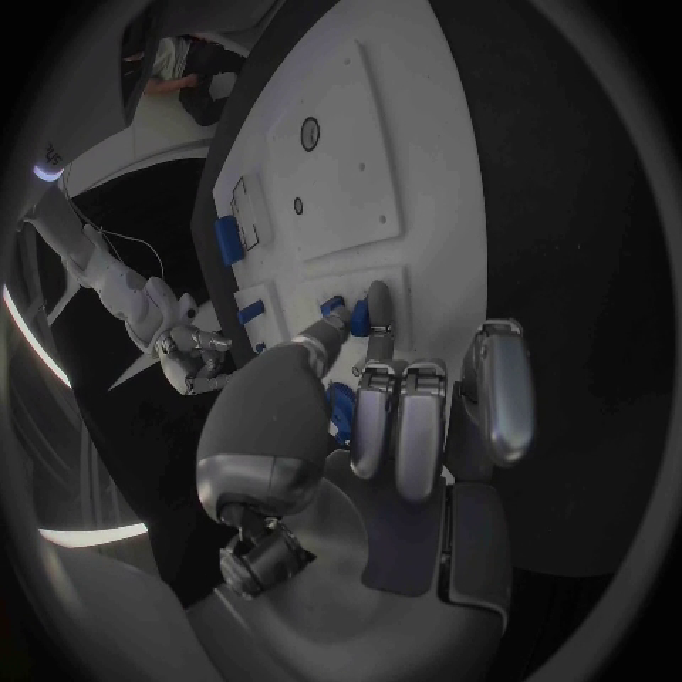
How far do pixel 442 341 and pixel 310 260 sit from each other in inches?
5.19

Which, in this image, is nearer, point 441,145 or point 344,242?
point 441,145

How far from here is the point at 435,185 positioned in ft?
0.29

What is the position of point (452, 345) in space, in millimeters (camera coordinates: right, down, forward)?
(74, 2, 118)

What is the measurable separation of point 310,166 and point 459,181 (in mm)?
107

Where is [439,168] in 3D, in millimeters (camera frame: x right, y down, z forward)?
(53, -78, 82)

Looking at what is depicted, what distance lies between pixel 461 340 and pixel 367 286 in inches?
2.85

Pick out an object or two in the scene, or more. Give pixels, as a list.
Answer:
- small blue peg [357,320]

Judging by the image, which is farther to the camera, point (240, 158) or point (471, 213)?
point (240, 158)

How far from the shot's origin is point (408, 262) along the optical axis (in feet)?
0.39

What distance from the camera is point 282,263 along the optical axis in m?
0.21

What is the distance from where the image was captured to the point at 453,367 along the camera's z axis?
0.12 m

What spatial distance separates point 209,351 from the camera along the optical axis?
0.987 ft

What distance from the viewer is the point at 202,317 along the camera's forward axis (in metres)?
1.30

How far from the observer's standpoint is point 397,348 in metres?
0.14

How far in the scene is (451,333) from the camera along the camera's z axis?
116 millimetres

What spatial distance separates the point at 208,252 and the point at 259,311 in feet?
1.16

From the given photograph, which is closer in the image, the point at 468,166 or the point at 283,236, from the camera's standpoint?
the point at 468,166
